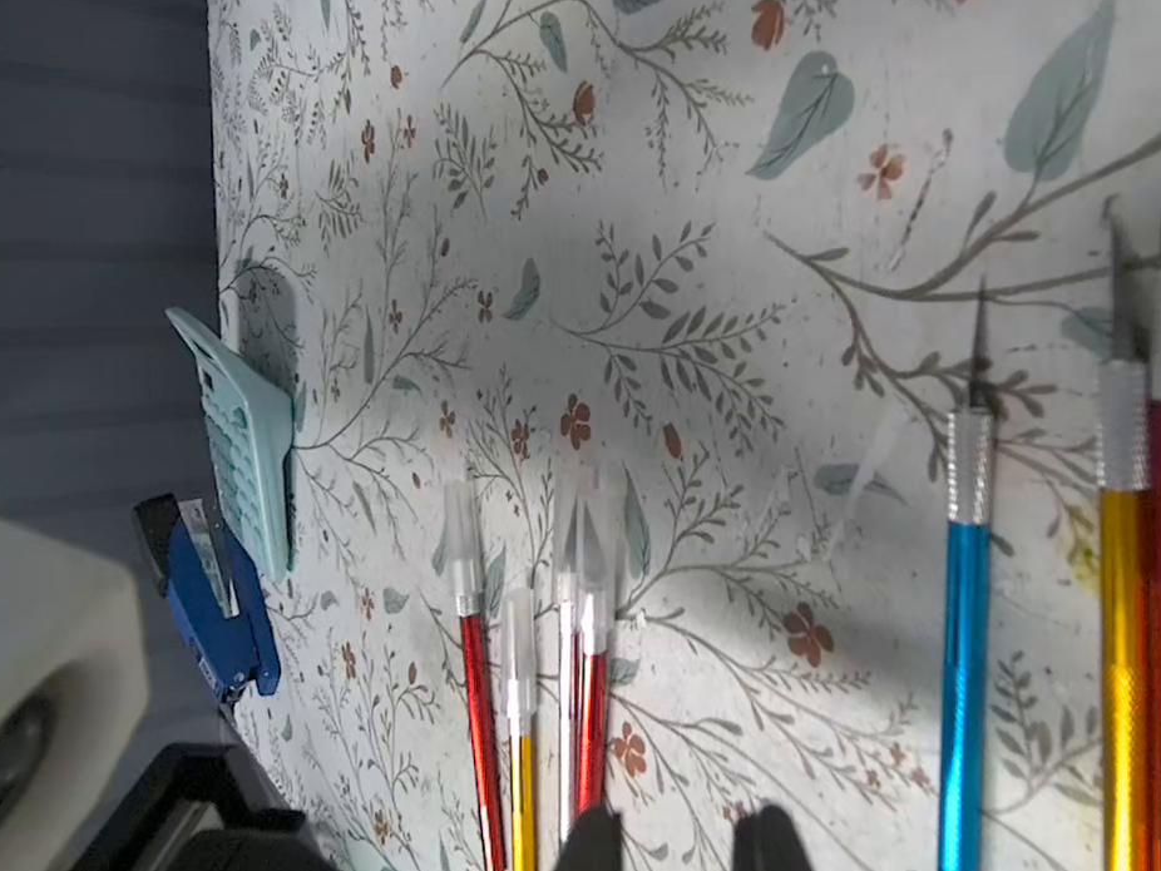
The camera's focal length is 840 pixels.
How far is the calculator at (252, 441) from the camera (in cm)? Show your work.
Actual size ≈ 13.6 cm
Edge pixels: (224, 341), (289, 570)
Size in the image = sqrt((289 - 224)^2 + (570 - 341)^2) = 238 px
Depth = focal length * actual size / size in the image = 840 * 13.6 / 238 = 48.0 cm
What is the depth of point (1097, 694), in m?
0.150
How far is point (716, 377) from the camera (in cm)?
22.1
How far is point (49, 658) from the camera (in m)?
0.076
